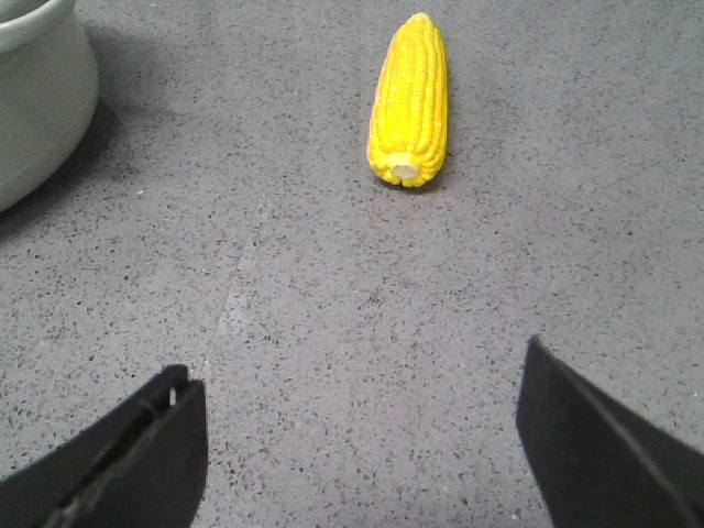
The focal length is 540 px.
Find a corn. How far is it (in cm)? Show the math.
Pixel: (407, 147)
Edges: (375, 97), (446, 102)
Size in the image = √((446 - 375)² + (102 - 97)²) = 71 px
Physical size ≈ 4.8 cm
Depth = focal length · physical size / size in the image = 540 · 4.8 / 71 = 36.5 cm
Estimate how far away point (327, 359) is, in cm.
29.0
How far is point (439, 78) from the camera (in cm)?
37.9
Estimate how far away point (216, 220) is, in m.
0.348
